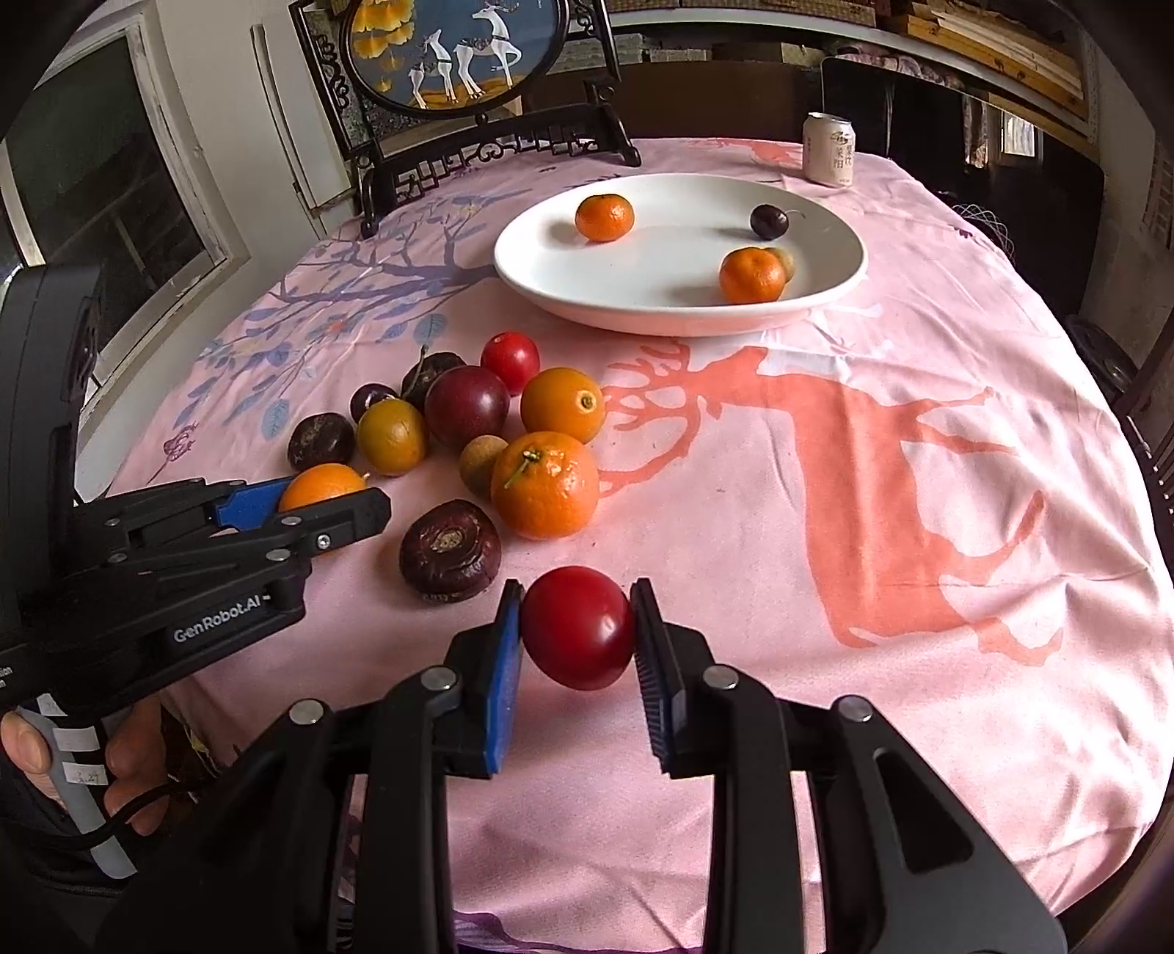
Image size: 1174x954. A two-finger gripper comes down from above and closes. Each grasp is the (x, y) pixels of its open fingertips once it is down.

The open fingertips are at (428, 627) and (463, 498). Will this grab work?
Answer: Yes

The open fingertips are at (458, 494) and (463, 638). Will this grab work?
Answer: Yes

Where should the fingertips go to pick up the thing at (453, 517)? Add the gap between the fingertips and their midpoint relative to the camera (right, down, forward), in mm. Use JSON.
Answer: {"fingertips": [[446, 633], [471, 497]], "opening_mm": 60, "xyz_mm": [-48, 32, 170]}

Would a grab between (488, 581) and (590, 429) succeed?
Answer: Yes

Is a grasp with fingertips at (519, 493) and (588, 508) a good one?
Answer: No

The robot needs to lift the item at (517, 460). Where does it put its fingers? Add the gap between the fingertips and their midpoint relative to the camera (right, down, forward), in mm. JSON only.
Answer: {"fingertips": [[466, 507], [646, 492]], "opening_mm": 73, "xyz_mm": [-11, 8, 175]}

